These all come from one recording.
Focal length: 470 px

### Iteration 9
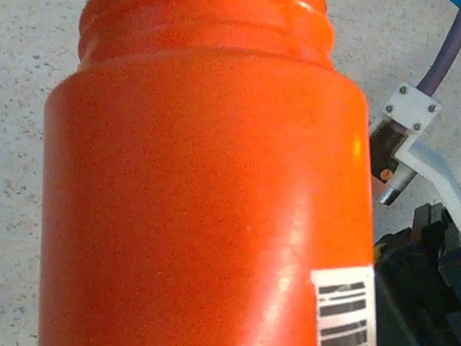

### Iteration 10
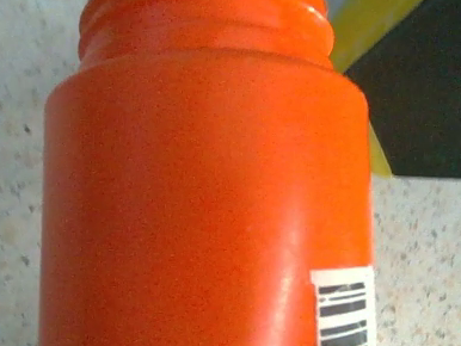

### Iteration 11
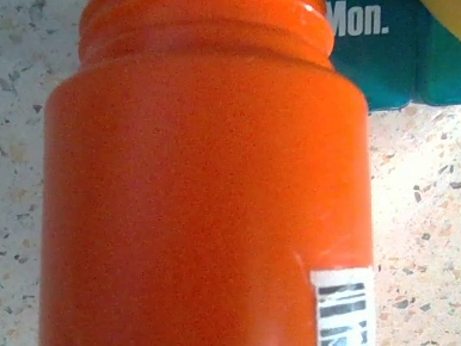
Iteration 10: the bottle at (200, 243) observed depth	5.2 cm
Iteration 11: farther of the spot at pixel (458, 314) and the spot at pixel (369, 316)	the spot at pixel (458, 314)
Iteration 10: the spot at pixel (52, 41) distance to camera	20.0 cm
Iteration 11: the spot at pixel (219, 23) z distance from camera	6.4 cm
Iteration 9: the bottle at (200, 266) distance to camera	5.2 cm
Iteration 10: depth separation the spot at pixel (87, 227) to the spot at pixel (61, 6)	15.3 cm
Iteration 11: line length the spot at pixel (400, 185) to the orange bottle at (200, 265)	9.7 cm
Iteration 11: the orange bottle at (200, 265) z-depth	5.4 cm
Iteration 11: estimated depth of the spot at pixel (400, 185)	13.6 cm
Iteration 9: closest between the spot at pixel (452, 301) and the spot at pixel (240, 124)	the spot at pixel (240, 124)
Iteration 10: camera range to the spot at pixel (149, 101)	5.4 cm
